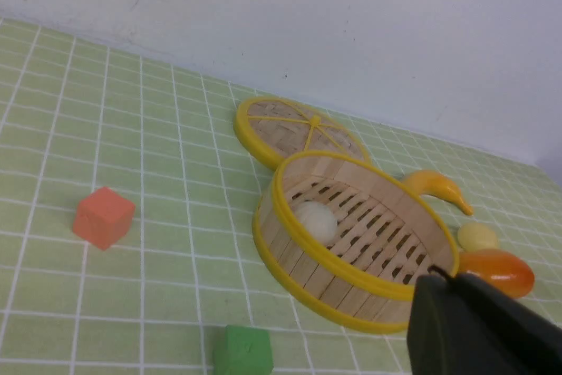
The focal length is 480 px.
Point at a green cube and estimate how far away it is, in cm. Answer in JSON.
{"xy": [243, 352], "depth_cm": 35.7}
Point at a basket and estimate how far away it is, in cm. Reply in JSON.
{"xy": [350, 278], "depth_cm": 43.5}
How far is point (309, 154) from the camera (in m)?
0.587
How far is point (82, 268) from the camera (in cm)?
40.1
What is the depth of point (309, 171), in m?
0.604
